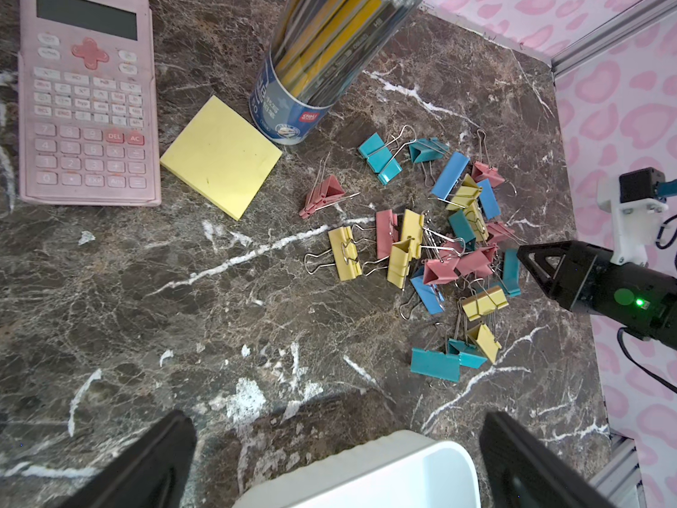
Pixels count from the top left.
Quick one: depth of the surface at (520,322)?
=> Maybe 0.468m.
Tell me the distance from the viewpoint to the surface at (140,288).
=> I'd say 0.238m.
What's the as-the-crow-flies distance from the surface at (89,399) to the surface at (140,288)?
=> My estimate is 0.078m.
